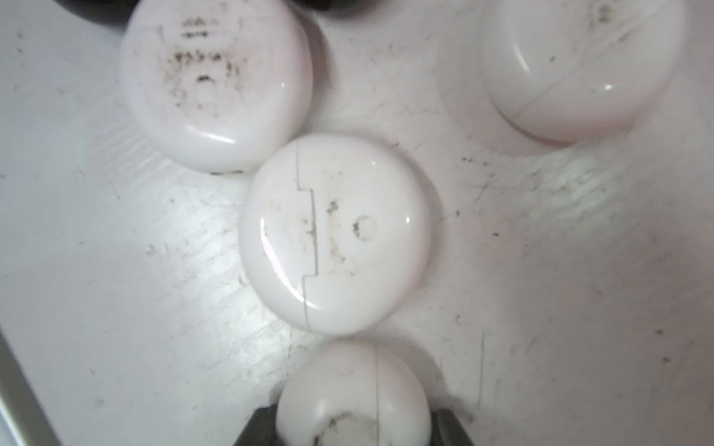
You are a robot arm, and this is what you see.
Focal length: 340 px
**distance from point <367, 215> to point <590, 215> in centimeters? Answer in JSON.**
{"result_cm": 6.9}

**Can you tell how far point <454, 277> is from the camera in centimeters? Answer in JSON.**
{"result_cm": 9.9}

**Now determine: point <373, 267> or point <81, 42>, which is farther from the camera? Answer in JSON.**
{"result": "point <81, 42>"}

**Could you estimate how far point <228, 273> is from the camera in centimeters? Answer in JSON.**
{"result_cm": 10.0}

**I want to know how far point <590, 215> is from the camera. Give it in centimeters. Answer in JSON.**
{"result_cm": 9.9}

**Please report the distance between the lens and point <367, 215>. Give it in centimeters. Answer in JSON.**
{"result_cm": 8.2}

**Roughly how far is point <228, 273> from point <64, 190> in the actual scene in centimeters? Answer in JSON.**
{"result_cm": 5.5}

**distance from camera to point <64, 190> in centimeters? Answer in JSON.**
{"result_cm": 10.2}

